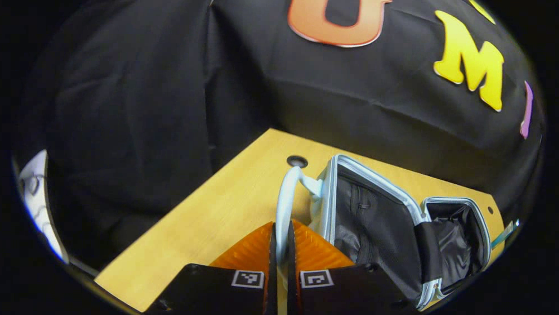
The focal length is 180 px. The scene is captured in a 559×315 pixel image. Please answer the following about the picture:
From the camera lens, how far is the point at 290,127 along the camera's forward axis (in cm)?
52.1

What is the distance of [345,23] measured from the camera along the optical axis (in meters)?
0.30

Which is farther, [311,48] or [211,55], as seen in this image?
[211,55]

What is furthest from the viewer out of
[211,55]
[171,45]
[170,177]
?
[170,177]

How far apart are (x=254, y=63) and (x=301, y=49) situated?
0.14 meters

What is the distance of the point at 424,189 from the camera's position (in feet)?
1.22

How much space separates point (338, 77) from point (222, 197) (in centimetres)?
40.6

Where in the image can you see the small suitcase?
(376, 224)

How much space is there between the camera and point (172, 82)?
410mm

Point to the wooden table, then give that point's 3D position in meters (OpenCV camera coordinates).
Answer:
(220,213), at (-0.091, 0.098, 0.252)

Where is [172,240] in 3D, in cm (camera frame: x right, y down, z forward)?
(-14.7, 13.2, 18.6)

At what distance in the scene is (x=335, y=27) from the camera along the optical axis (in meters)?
0.32

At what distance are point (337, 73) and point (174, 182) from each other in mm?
670

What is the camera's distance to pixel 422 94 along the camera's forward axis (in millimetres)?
317

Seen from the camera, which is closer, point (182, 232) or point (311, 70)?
point (182, 232)

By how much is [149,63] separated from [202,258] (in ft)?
1.79

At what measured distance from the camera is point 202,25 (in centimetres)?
36.1

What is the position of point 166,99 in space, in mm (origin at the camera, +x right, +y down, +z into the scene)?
(-342, -190, 427)

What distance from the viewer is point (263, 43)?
396mm
